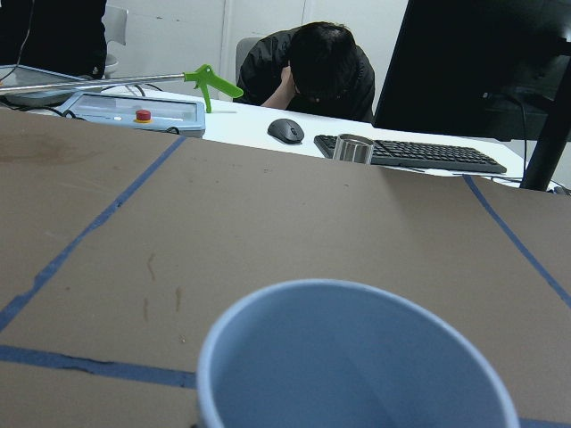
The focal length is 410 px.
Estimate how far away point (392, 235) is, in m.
0.407
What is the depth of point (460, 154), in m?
1.011
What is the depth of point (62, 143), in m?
0.493
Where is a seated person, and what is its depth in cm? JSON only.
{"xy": [312, 67], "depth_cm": 118.5}
